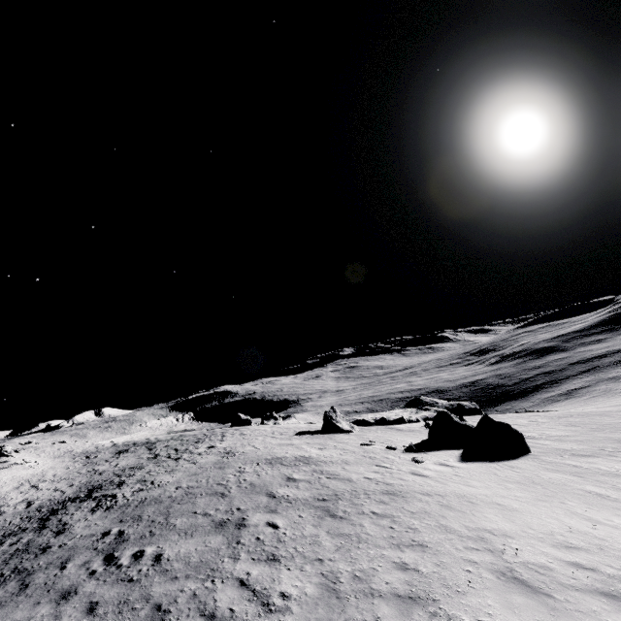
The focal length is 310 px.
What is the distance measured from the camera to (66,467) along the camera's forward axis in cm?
3366

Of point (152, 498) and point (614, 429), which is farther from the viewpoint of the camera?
point (614, 429)

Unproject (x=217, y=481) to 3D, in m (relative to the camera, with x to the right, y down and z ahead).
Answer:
(-5.09, 9.40, 17.05)

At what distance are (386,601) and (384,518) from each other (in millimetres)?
3875

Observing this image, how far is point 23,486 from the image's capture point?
27.6 m

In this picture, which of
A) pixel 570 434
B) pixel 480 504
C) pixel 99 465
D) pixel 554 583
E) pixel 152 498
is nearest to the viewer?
pixel 554 583

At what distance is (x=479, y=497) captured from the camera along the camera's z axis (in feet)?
39.9

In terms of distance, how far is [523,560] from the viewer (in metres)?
7.75

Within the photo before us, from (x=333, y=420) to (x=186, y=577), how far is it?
2463 centimetres

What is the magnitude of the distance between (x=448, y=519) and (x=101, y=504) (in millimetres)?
18694

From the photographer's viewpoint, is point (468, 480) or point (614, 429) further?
point (614, 429)

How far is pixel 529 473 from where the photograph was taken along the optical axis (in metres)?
15.9

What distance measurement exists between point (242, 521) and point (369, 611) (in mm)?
6595

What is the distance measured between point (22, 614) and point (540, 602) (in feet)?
42.8

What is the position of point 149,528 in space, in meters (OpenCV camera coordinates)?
(-6.53, 8.85, 12.62)

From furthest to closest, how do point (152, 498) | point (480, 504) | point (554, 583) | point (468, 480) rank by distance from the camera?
point (152, 498) > point (468, 480) > point (480, 504) > point (554, 583)

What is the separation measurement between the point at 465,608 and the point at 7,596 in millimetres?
13498

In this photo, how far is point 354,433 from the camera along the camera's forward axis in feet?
100

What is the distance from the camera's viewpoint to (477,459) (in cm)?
1886

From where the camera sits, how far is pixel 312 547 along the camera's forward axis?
923 cm

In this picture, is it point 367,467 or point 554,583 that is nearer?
point 554,583

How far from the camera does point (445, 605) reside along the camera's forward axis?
6.36m

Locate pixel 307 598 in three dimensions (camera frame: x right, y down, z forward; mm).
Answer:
(-78, 6609, 7133)
